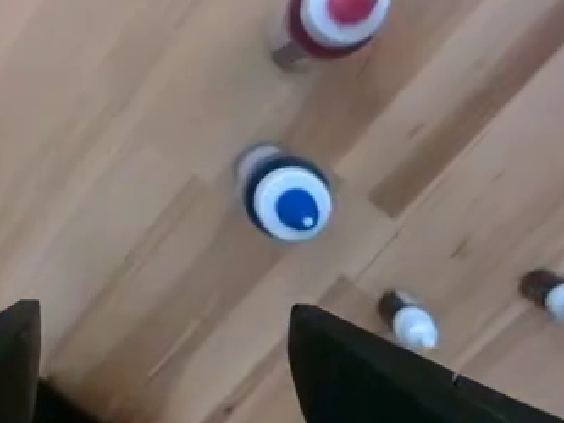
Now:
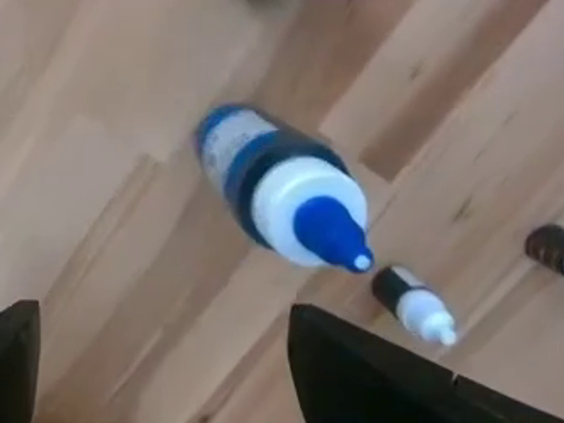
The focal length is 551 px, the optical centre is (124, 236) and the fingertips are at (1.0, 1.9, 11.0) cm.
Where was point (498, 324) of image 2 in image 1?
[498, 356]
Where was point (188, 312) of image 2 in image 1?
[221, 309]
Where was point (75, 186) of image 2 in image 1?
[138, 196]
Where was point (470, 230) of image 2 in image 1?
[467, 268]
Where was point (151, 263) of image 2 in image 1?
[193, 263]
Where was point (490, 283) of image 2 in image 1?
[488, 317]
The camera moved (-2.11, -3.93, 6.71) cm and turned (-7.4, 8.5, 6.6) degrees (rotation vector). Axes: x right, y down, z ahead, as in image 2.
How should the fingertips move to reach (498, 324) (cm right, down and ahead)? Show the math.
Same point in image 1: (498, 356)
Lens distortion: small
With the camera's turn undone = (498, 356) rotated by (7.4, -8.5, -6.6) degrees = (391, 241)
Shift in x = 391 - 498 = -107 px
Pixels from centre = 391 - 124 = 267 px
Depth = (focal length * move right - pixels from centre * move ahead) / shift = (551 * (-2.11) - 267 * 6.71) / (-107) = (-1162.61 - 1791.57) / (-107) = -2954.18 / (-107) = 27.6 cm
Right of the camera: about 19.0 cm
Down from the camera: about 4.5 cm
Offset = (right, down, depth) - fingertips = (19.0, 4.5, 27.6) - (1.0, 1.9, 11.0) = (18.0, 2.6, 16.6) cm
Between the fingers? no
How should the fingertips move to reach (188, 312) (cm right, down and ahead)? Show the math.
Same point in image 1: (221, 309)
Lens distortion: small
With the camera's turn undone = (221, 309) rotated by (7.4, -8.5, -6.6) degrees = (141, 230)
Shift in y = 230 - 312 = -82 px
Pixels from centre = 230 - 236 = -6 px
Depth = (focal length * move down - pixels from centre * move ahead) / shift = (551 * (-3.93) - (-6) * 6.71) / (-82) = (-2165.43 - (-40.26)) / (-82) = -2125.17 / (-82) = 25.9 cm
Right of the camera = (x - centre x) * depth / focal length = (188 - 124) * 25.9 / 551 = 3.0 cm
Down from the camera = (y - centre y) * depth / focal length = (312 - 236) * 25.9 / 551 = 3.6 cm
Offset = (right, down, depth) - fingertips = (3.0, 3.6, 25.9) - (1.0, 1.9, 11.0) = (2.0, 1.7, 14.9) cm
Between the fingers? no
